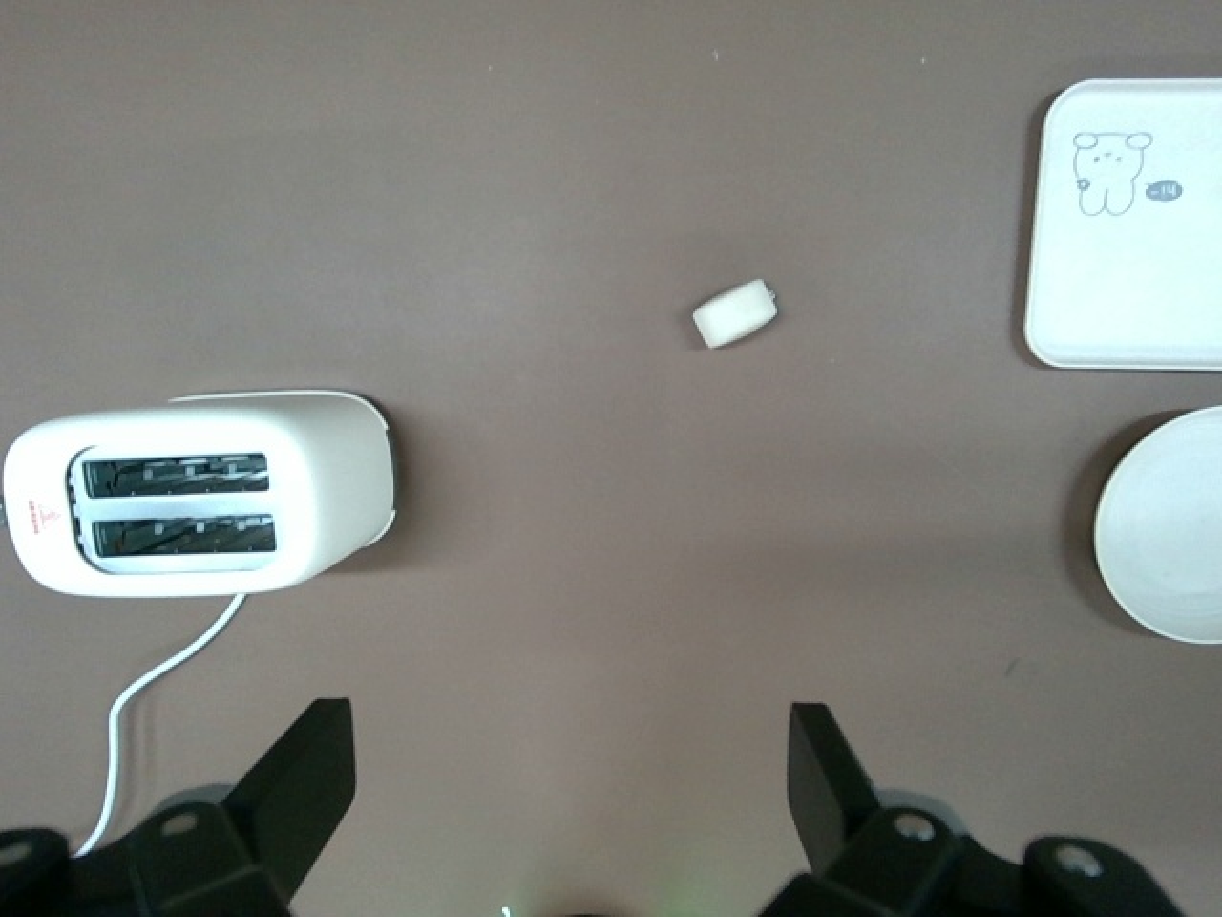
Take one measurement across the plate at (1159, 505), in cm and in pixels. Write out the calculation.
True size ~ 17.2 cm
Edge pixels: (1158, 428), (1158, 631)
Size in the image = 631 - 428 = 203 px
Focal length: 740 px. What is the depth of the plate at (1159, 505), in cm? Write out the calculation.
Depth = focal length * true size / size in the image = 740 * 17.2 / 203 = 62.7 cm
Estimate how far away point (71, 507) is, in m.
0.487
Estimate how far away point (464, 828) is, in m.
0.691
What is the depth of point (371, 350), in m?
0.629
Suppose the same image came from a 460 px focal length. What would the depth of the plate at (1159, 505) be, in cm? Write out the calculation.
Depth = focal length * true size / size in the image = 460 * 17.2 / 203 = 39.0 cm
